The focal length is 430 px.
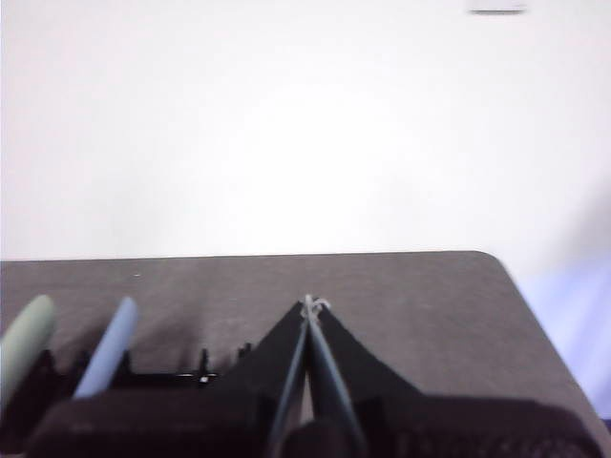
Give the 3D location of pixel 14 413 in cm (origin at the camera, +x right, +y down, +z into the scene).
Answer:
(-37.8, 23.6, 54.3)

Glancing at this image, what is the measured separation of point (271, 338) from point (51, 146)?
0.83 m

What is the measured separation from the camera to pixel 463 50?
0.70m

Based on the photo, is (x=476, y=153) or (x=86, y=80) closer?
(x=86, y=80)

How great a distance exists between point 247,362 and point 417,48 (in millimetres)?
708

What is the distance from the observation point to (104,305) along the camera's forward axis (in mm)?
782

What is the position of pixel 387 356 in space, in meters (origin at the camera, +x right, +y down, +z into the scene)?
(0.118, 0.206, 0.689)

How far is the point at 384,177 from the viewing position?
0.82 m

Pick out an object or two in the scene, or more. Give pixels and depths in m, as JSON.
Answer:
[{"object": "green plate", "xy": [24, 344], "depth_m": 0.508}]

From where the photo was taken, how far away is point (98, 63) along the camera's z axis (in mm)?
698

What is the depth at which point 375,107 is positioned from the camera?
0.75 metres

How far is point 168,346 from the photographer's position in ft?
2.31

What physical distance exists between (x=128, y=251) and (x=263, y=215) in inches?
11.70

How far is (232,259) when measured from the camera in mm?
900

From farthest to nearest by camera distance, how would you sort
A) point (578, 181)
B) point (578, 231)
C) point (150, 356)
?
point (578, 231), point (578, 181), point (150, 356)

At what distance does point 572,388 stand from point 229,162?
26.24 inches

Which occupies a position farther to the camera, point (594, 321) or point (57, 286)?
point (594, 321)

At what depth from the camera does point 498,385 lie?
64.5cm
